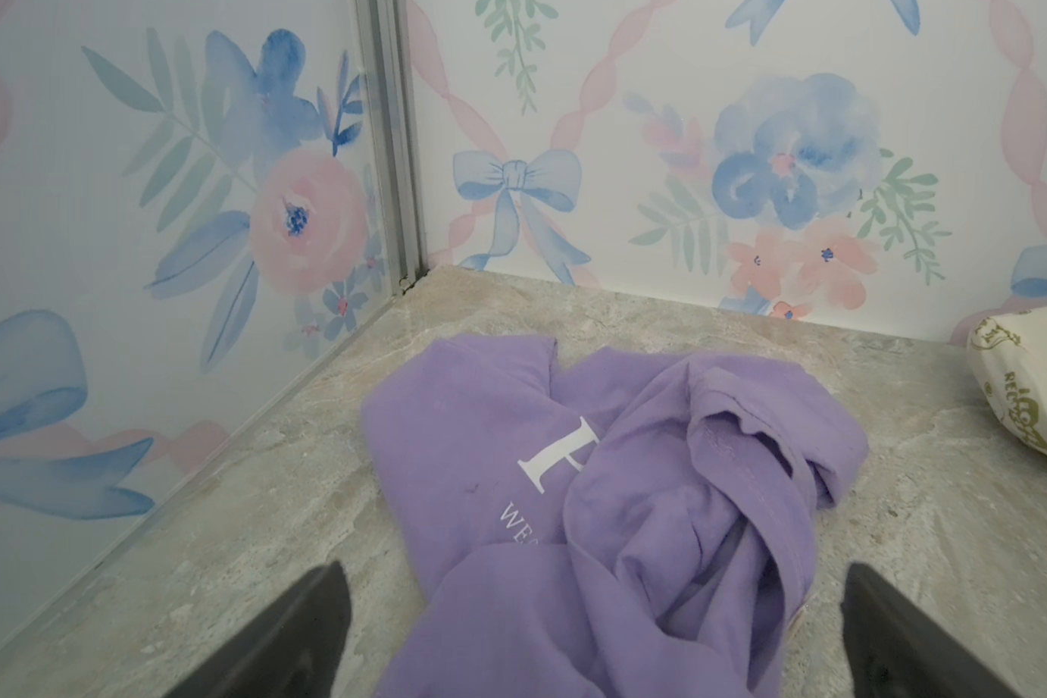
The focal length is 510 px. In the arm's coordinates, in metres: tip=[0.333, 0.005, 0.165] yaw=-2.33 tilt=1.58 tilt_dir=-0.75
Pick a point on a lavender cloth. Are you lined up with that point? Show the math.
Lavender cloth: pixel (614, 583)
Spot straight below the gripper: below the image
Error right in the image ≈ 0.016 m
Error up in the image ≈ 0.076 m
Image right, in the arm's axes = (cos(yaw), sin(yaw)) = (cos(-2.33), sin(-2.33)) = (-0.688, -0.725)
Image up, in the arm's axes = (-sin(yaw), cos(yaw)) = (0.725, -0.688)
Move = error right · image right + error up · image up = 0.016 · (-0.688, -0.725) + 0.076 · (0.725, -0.688) = (0.044, -0.064) m
New position = tip + move = (0.333, 0.005) + (0.044, -0.064) = (0.377, -0.059) m
Distance to move = √(0.044² + (-0.064)²) = 0.078 m
Lined up (within 0.02 m)? 0.078 ≥ 0.02, so no
